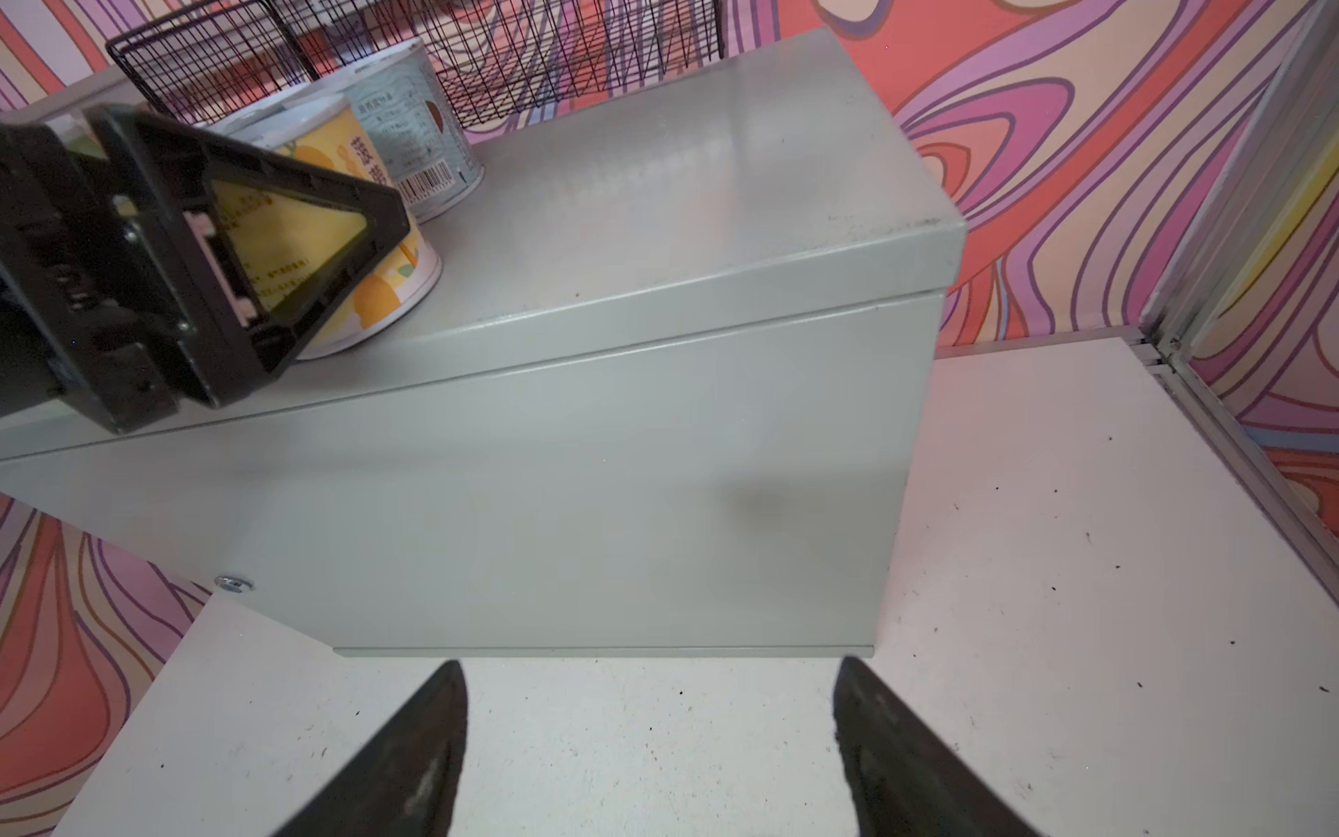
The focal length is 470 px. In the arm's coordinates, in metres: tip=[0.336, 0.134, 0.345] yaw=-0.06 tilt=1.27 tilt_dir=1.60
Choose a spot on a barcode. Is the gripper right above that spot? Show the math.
Barcode: at (434, 178)
Where the gripper would land: below the image
Offset right in the image ≈ -0.098 m
Offset up in the image ≈ 0.228 m
Image right, in the arm's axes = (cos(yaw), sin(yaw)) = (cos(-0.06), sin(-0.06)) = (0.998, -0.060)
Image up, in the arm's axes = (-sin(yaw), cos(yaw)) = (0.060, 0.998)
Move = offset right * image right + offset up * image up = -0.098 * (0.998, -0.060) + 0.228 * (0.060, 0.998) = (-0.084, 0.233) m
New position = tip + move = (0.336, 0.134) + (-0.084, 0.233) = (0.252, 0.367) m
Length of the move = sqrt((-0.084)^2 + 0.233^2) = 0.248 m
Lined up (within 0.02 m)? 0.248 >= 0.02, so no
